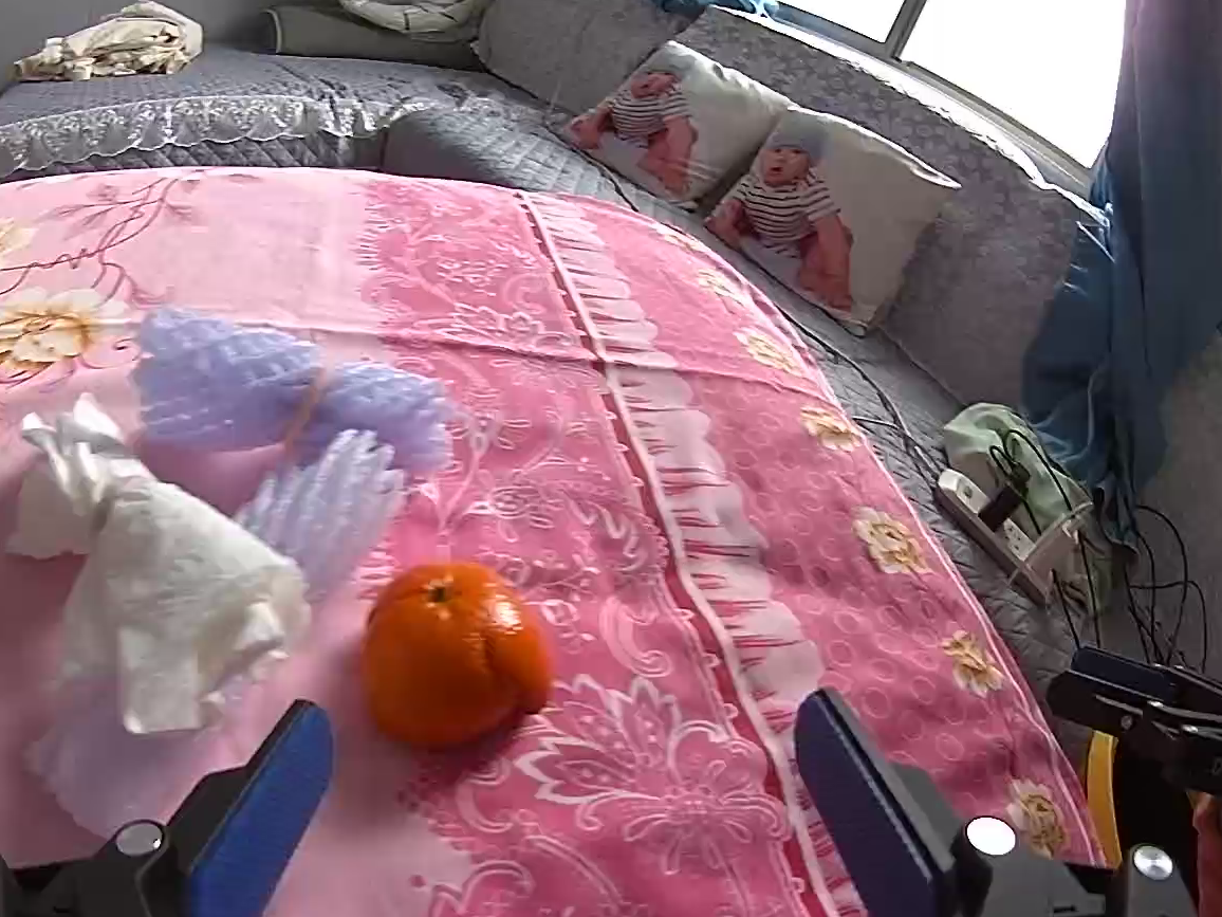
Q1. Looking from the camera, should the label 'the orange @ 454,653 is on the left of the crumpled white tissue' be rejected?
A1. yes

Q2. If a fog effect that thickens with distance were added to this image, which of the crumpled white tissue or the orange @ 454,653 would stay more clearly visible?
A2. the crumpled white tissue

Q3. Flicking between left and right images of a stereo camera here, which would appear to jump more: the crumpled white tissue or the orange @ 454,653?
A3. the crumpled white tissue

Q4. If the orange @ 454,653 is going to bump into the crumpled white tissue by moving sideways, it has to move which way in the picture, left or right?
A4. left

